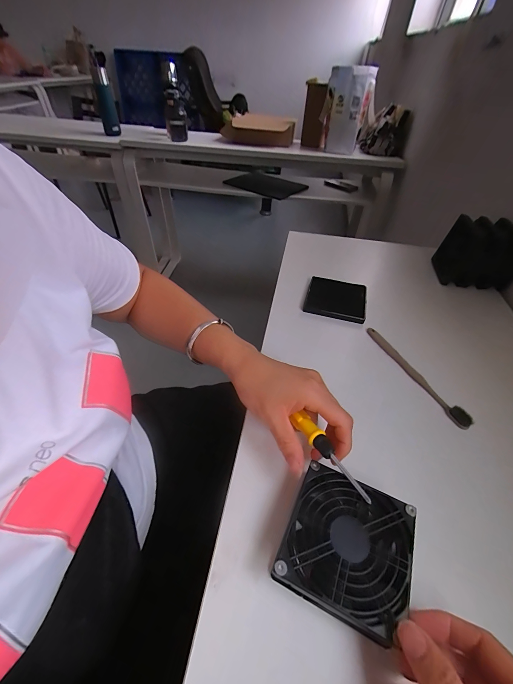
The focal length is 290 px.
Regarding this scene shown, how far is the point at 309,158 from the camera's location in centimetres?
131.4

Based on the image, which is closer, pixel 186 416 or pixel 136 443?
pixel 136 443

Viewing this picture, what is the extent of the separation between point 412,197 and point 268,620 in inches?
58.63

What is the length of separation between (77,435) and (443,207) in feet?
5.06

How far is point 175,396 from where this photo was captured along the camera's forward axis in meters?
0.64

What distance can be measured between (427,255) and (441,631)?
0.61 metres

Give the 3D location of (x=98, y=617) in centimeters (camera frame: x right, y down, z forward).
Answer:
(-15.6, 27.3, 29.0)

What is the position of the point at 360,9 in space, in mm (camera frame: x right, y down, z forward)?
(682, -2188, 1936)

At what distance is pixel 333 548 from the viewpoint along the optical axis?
0.22 m

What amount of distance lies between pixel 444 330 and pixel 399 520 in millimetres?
426

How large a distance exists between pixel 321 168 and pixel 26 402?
1495 millimetres

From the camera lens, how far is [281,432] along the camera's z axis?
27.1 centimetres

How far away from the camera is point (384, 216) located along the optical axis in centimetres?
143.0

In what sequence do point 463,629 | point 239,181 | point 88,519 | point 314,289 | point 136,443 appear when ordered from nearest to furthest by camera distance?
point 463,629 → point 88,519 → point 136,443 → point 314,289 → point 239,181

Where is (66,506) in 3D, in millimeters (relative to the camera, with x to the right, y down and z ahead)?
(-146, 127, 227)

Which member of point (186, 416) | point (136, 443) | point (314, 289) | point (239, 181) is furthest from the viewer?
point (239, 181)

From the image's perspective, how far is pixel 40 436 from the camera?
8.34 inches

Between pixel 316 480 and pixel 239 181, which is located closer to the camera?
pixel 316 480

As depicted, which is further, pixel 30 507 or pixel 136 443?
pixel 136 443

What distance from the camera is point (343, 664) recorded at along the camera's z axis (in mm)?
201

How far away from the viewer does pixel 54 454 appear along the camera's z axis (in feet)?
0.69

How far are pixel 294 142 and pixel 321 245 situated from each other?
3.304ft

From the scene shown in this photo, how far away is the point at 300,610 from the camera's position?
0.722 feet
